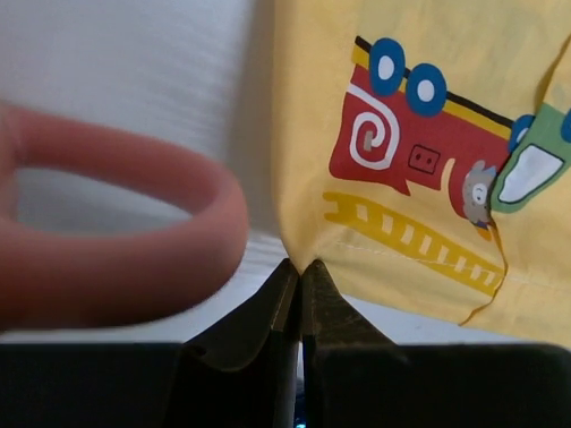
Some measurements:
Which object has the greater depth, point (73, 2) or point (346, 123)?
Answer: Point (346, 123)
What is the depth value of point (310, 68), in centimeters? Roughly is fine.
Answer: 14cm
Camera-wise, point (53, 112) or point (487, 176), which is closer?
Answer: Point (53, 112)
